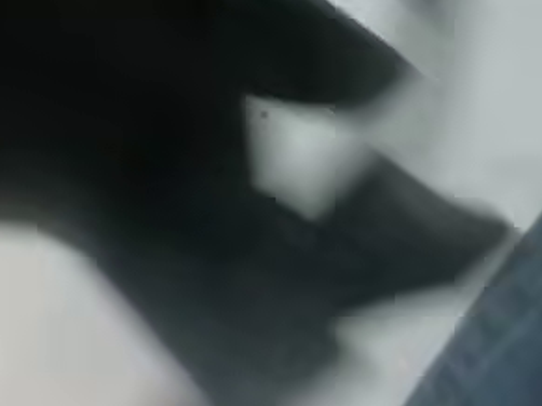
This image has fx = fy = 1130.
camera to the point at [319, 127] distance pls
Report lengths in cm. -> The point at [319, 127] sits about 49.9 cm away.
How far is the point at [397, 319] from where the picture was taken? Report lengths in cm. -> About 42.4 cm.
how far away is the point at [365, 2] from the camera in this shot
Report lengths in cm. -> I'd say 51.7 cm.
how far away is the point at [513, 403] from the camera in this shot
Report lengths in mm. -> The camera is 359 mm from the point at [513, 403].
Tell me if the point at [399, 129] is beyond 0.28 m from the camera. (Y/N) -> Y.
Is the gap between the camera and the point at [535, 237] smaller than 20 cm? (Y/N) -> N.
